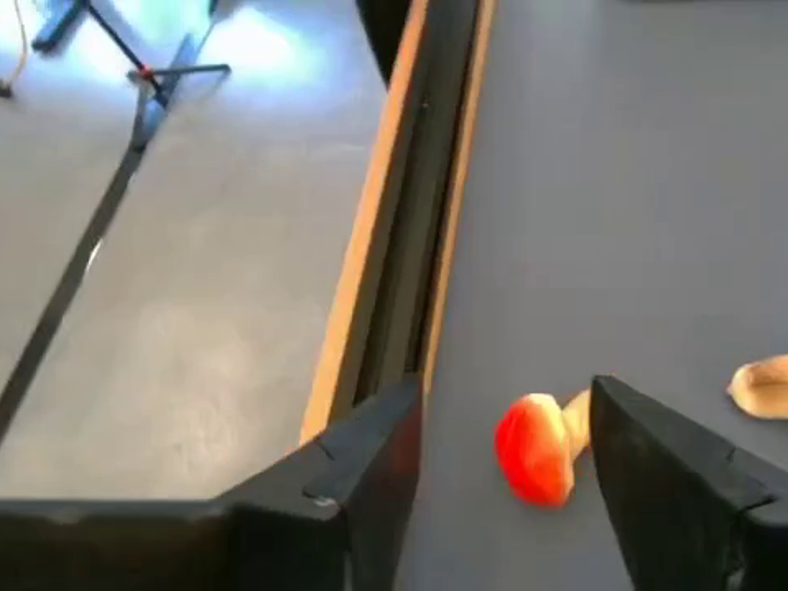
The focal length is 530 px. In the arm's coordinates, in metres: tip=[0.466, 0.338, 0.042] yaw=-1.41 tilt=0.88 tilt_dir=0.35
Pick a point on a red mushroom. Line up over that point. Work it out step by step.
Red mushroom: at (538, 450)
Going straight down, the gripper lands at: (529, 431)
Gap right in the picture: about 0.002 m
Gap up in the picture: about -0.005 m
Picture right, in the arm's axes = (cos(yaw), sin(yaw)) = (cos(-1.41), sin(-1.41)) = (0.160, -0.987)
Picture up, in the arm's axes = (-sin(yaw), cos(yaw)) = (0.987, 0.160)
Move = gap right * picture right + gap up * picture up = 0.002 * (0.160, -0.987) + (-0.005) * (0.987, 0.160) = (-0.005, -0.003) m
Goal = tip + move = (0.466, 0.338) + (-0.005, -0.003) = (0.461, 0.335) m
Distance to move = sqrt((-0.005)^2 + (-0.003)^2) = 0.006 m
Lined up before the move (within 0.02 m)? 0.006 < 0.02, so yes
